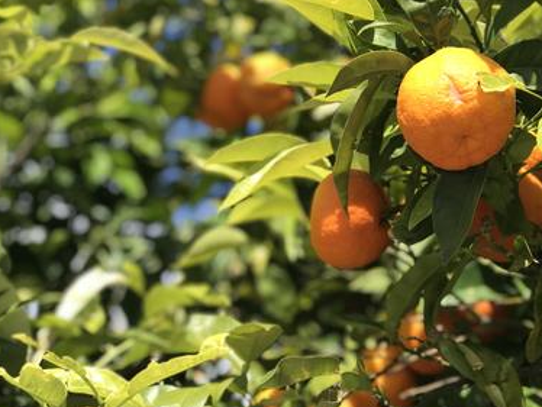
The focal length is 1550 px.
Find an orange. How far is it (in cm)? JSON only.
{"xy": [454, 109], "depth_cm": 90.5}
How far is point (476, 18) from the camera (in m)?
1.057
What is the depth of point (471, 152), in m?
0.925
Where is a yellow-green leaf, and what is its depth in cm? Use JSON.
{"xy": [122, 44], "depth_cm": 127.3}
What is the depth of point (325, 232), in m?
1.021
